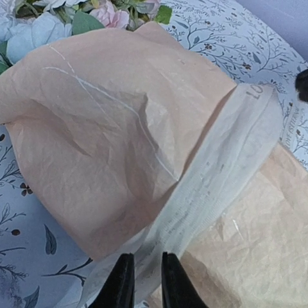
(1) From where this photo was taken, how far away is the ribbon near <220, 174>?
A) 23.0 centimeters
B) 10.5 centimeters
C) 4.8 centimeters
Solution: B)
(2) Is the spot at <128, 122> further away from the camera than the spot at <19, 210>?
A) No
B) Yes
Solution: A)
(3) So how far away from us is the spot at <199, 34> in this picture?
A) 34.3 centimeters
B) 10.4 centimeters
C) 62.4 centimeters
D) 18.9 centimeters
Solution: A)
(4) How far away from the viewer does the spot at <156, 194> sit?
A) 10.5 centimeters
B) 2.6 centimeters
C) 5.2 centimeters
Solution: A)
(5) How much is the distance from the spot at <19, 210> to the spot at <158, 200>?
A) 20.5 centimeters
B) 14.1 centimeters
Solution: B)
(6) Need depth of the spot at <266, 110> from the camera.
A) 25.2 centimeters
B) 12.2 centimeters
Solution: B)
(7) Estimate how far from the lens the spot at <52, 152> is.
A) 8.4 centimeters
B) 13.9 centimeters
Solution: B)
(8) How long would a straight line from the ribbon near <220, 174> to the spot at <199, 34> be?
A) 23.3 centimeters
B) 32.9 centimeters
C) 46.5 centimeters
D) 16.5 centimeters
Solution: B)
